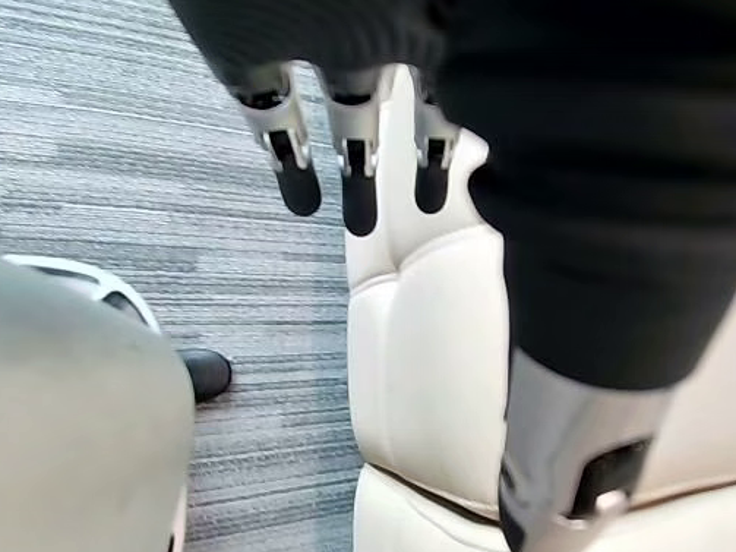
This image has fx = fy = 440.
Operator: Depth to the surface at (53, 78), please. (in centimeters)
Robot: 59.6 cm.
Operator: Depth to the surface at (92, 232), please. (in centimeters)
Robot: 56.6 cm.
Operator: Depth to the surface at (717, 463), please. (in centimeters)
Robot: 30.3 cm.
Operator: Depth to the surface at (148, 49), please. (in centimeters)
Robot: 64.0 cm.
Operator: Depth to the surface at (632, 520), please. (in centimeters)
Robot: 27.5 cm.
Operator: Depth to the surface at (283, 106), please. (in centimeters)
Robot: 12.8 cm.
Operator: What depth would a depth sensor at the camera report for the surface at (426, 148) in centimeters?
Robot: 15.1 cm.
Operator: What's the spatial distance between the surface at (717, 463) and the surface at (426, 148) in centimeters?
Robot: 33.9 cm.
